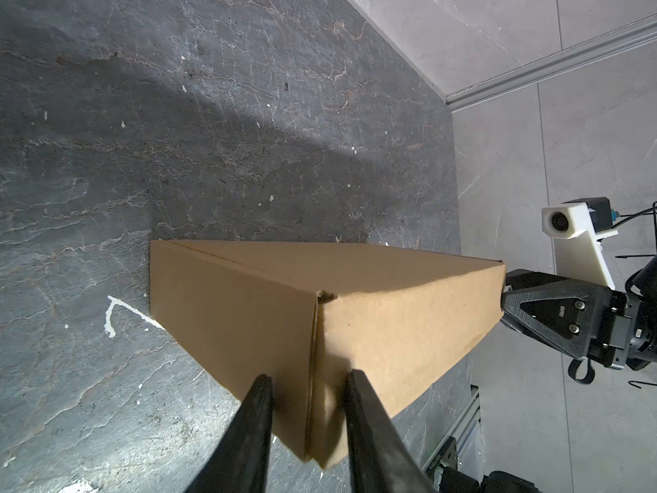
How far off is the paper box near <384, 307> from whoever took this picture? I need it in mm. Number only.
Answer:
106
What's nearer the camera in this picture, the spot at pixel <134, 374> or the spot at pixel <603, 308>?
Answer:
spot at pixel <134, 374>
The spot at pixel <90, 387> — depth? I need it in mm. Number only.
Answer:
160
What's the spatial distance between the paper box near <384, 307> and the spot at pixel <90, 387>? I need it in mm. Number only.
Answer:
184
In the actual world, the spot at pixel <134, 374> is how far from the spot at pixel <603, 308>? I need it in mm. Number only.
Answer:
393
